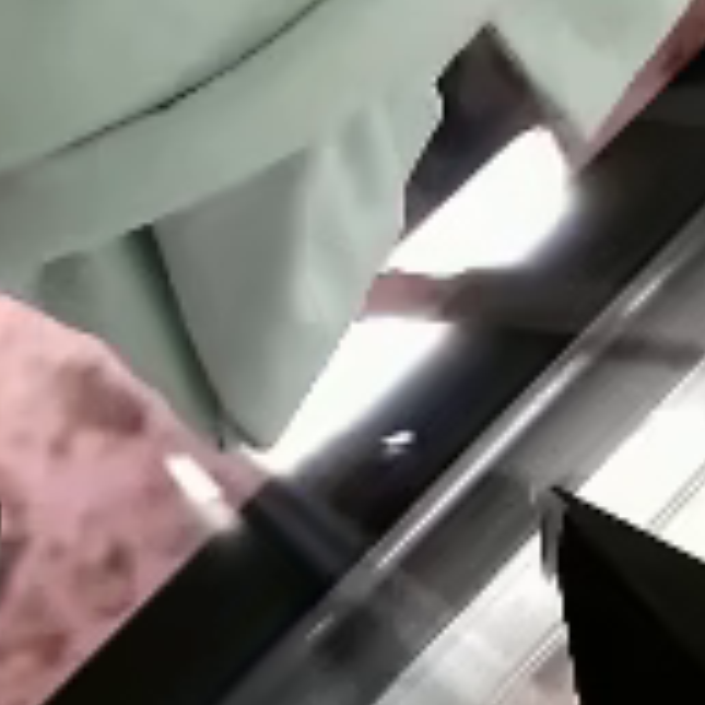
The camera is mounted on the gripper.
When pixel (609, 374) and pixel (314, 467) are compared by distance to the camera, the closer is pixel (314, 467).
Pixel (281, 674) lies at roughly 34.2 cm from the camera.
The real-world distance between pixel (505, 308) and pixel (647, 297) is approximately 5.6 cm.
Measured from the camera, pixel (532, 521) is 38.2 cm away.
